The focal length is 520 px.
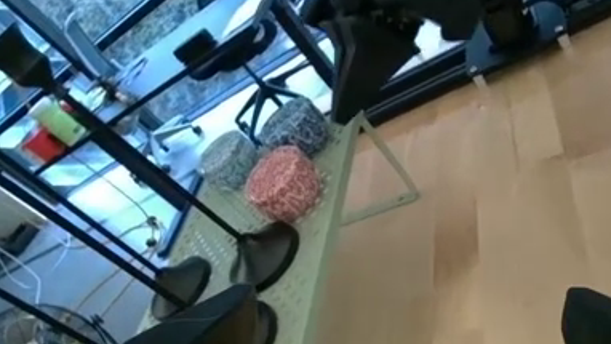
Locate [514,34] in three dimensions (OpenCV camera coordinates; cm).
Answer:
(25.4, -16.7, 62.2)

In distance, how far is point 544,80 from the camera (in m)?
0.583

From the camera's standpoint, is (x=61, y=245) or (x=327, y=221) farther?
(x=61, y=245)

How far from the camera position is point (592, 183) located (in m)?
0.441

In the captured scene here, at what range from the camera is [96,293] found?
10.413 feet

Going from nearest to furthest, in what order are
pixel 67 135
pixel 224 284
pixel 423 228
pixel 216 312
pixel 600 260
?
pixel 216 312 → pixel 600 260 → pixel 224 284 → pixel 423 228 → pixel 67 135

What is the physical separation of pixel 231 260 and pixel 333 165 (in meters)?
0.126

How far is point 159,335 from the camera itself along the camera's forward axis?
0.080 metres

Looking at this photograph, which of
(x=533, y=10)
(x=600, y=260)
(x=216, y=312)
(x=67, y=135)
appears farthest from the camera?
(x=67, y=135)

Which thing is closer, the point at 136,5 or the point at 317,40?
the point at 317,40

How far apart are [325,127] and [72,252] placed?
12.731 feet

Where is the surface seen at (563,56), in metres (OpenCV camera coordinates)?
(0.302, -0.135, 0.589)

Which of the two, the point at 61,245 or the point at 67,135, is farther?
the point at 61,245

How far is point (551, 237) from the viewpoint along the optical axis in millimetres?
431

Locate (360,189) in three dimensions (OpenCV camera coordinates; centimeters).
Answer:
(7.3, 2.3, 67.0)

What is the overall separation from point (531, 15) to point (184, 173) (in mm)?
3223

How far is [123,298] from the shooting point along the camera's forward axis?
2.894 metres

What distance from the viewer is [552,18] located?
23.98 inches

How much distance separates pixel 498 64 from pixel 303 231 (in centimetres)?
36.4

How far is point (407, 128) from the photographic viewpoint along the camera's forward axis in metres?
0.699

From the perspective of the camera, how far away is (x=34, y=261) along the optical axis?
14.235 feet

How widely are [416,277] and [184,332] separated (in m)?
0.448

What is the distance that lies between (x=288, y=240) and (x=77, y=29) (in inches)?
151.77
